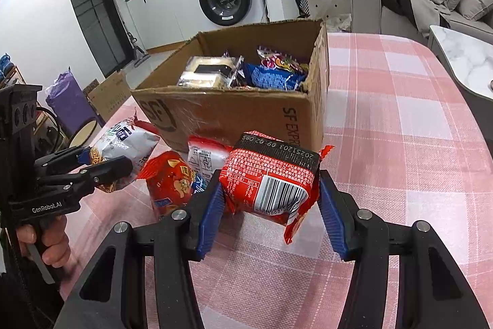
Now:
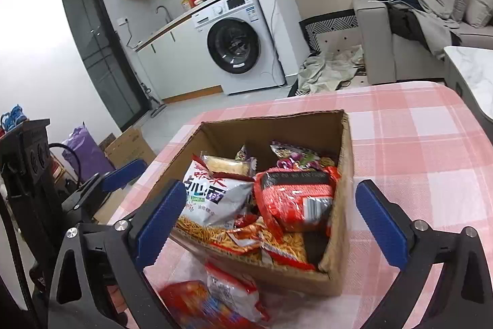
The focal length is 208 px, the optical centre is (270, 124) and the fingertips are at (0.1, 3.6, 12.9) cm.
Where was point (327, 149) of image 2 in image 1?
[305, 56]
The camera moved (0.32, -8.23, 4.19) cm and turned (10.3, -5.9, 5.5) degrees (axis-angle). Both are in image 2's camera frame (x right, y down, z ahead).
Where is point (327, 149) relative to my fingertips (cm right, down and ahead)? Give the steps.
Match in image 1: (305, 56)
Lens distortion: too large to triangulate
Depth ≈ 24.6 cm
Right of the camera ≈ 7.0 cm
Down from the camera ≈ 3.0 cm
Offset = (right, down, depth) - fingertips = (7.0, 3.0, 24.6) - (0.1, 3.6, 12.9) = (6.9, -0.6, 11.7) cm
Between the fingers? no
